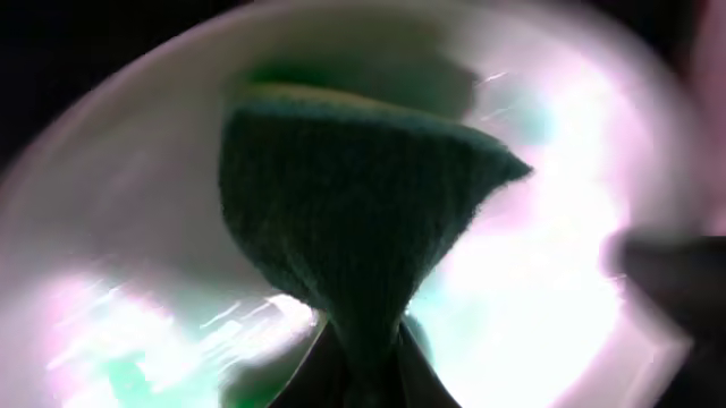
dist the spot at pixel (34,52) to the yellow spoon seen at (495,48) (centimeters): Yellow spoon not found
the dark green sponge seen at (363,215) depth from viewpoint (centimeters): 8
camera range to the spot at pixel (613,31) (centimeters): 10
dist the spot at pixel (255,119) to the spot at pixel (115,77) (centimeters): 3
